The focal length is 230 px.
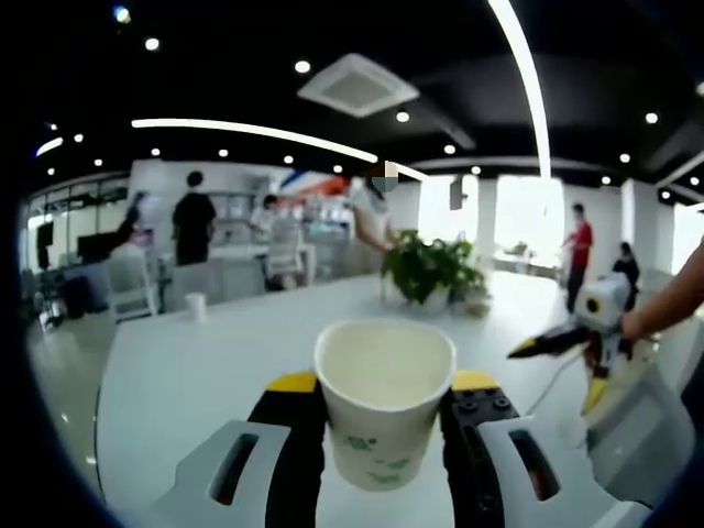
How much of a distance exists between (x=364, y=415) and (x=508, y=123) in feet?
13.017

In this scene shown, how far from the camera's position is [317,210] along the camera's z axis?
4.198 meters

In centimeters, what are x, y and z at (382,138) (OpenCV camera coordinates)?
(12.7, -251.9, 396.3)

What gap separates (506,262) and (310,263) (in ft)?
8.517

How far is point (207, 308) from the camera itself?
0.748 metres

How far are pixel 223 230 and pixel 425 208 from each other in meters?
4.778

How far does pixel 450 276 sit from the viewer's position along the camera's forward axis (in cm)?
76.7

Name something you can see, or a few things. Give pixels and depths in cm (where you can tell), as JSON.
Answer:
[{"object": "paper cup", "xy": [385, 396], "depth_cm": 12.5}, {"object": "white worktop", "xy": [176, 374]}]

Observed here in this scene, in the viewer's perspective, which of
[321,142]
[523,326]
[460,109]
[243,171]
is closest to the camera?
[523,326]

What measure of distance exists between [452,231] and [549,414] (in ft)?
18.003

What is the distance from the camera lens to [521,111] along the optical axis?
2160mm

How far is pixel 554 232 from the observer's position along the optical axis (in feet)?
12.549

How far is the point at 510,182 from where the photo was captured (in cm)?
433.4

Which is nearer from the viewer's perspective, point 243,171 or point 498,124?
point 498,124

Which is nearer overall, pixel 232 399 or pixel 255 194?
pixel 232 399

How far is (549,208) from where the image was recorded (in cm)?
384.0

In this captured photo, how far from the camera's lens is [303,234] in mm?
3095

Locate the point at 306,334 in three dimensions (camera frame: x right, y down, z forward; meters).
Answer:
(-0.201, 0.188, 0.644)
